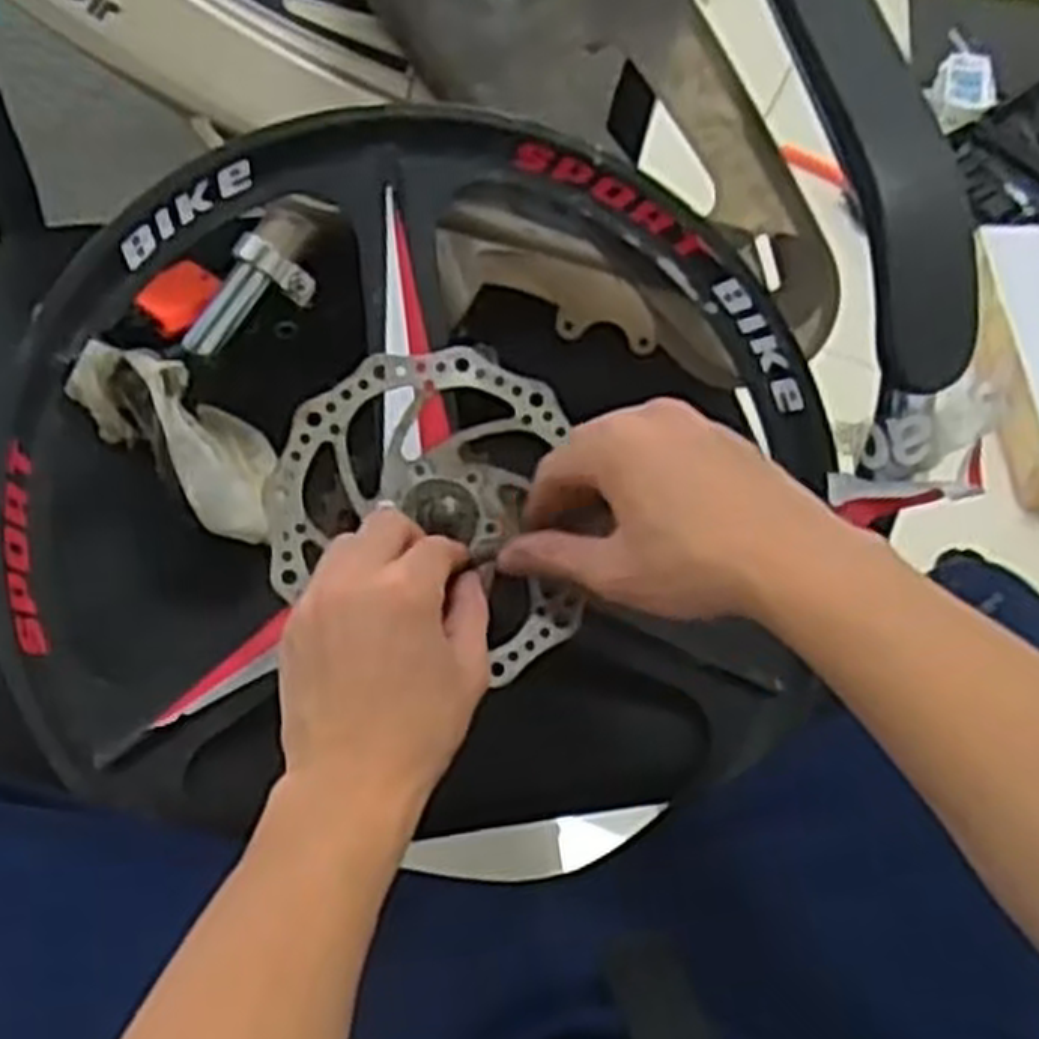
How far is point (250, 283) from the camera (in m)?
0.645
